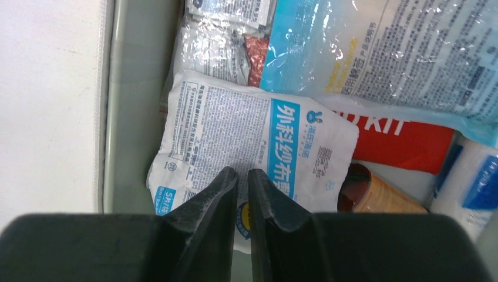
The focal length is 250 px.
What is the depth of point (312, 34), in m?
0.14
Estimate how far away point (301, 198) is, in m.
0.14
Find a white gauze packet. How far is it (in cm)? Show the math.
Pixel: (235, 141)
Endpoints: (162, 137), (341, 185)
Span in the image = √((341 − 162)² + (185 − 137)²) = 185 px
Physical span ≈ 10.6 cm
Depth = focal length × physical span / span in the image = 250 × 10.6 / 185 = 14.3 cm
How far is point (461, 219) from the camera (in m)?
0.17
